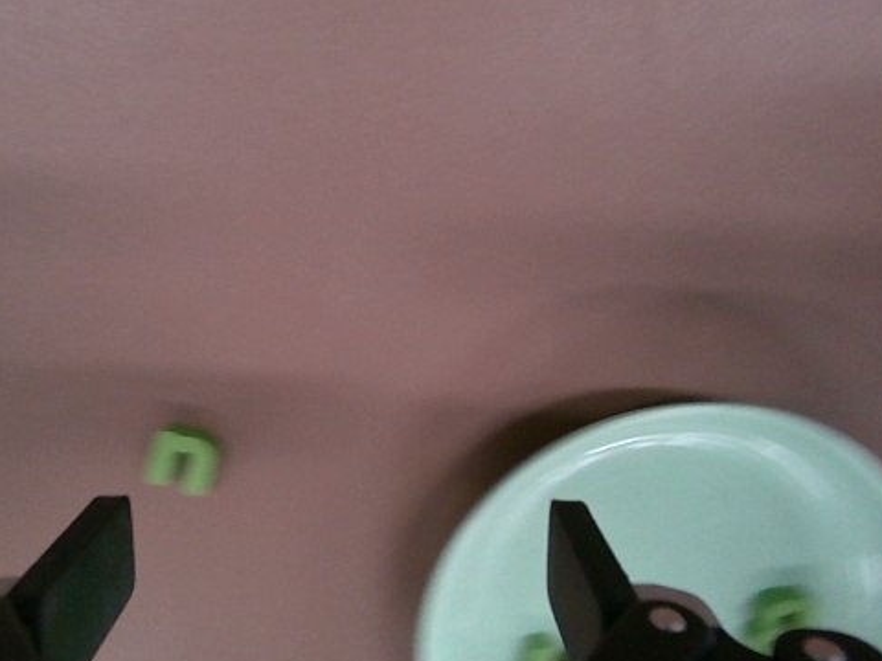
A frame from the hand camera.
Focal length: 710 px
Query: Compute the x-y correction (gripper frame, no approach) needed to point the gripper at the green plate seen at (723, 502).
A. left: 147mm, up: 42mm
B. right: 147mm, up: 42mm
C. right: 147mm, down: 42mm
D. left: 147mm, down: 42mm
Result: C. right: 147mm, down: 42mm
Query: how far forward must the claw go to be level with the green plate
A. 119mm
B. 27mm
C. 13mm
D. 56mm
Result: A. 119mm
